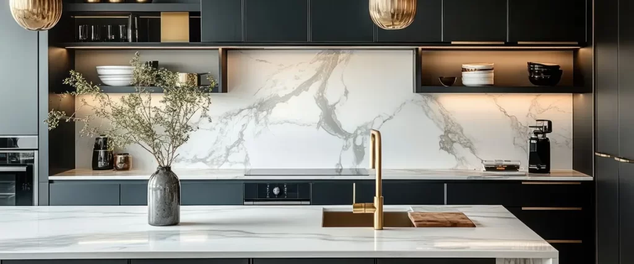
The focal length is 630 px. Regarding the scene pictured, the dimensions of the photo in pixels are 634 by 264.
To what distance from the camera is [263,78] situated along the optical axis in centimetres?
460

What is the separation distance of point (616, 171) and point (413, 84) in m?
1.48

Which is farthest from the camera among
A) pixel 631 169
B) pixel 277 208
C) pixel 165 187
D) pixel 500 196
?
pixel 500 196

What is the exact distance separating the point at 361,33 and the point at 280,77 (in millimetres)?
732

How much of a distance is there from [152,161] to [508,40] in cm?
268

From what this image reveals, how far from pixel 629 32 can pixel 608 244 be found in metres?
1.30

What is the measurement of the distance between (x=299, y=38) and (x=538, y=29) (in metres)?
1.62

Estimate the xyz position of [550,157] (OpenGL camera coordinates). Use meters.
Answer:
(1.73, -0.19, -4.62)

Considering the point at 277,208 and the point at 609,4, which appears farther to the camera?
the point at 609,4

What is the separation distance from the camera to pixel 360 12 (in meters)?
4.23

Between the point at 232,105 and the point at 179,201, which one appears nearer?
the point at 179,201

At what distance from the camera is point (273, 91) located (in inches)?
181

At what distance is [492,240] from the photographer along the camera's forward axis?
2135 millimetres

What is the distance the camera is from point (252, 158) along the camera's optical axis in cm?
464

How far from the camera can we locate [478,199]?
409cm

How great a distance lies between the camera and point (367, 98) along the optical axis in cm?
461

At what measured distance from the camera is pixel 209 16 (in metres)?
4.25

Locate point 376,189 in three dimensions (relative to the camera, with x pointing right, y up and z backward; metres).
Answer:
(0.22, -0.22, -2.35)

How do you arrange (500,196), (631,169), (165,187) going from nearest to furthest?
(165,187)
(631,169)
(500,196)

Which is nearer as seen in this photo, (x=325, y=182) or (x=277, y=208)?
(x=277, y=208)

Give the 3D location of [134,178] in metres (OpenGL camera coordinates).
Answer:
(-1.20, -0.30, -4.09)

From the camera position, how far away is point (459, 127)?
462 centimetres

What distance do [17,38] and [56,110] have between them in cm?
53
